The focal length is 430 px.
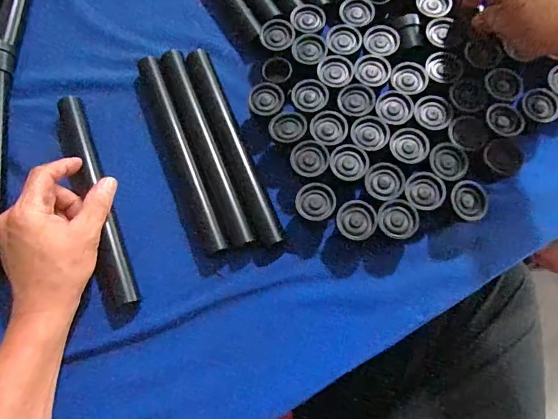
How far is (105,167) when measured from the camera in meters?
0.421

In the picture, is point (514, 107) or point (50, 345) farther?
point (514, 107)

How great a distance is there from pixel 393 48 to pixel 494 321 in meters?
0.307

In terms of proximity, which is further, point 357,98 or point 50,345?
point 357,98

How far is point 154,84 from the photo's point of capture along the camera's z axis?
1.452 ft

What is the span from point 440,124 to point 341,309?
19.5 centimetres

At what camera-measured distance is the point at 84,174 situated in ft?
1.343

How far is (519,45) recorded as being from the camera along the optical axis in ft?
1.158

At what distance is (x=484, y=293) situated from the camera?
0.480m

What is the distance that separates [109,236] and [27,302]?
0.084 meters

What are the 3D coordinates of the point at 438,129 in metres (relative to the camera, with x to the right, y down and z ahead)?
(0.148, -0.075, 0.405)

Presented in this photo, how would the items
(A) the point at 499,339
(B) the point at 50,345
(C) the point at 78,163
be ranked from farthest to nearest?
(A) the point at 499,339 > (C) the point at 78,163 > (B) the point at 50,345

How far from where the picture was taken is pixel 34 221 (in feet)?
1.119

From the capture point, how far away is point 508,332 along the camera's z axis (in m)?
0.468

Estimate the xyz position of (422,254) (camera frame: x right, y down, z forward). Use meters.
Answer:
(0.133, 0.041, 0.401)

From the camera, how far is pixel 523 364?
1.525 feet

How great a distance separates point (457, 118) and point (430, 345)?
242 mm

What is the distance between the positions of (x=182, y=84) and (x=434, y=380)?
16.03 inches

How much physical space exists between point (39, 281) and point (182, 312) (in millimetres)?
120

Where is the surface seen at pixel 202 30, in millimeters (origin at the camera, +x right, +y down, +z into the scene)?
(-85, -198, 477)

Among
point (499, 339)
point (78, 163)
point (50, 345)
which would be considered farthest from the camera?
point (499, 339)

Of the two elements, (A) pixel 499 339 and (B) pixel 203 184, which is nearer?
(B) pixel 203 184

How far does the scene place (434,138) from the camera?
15.82 inches
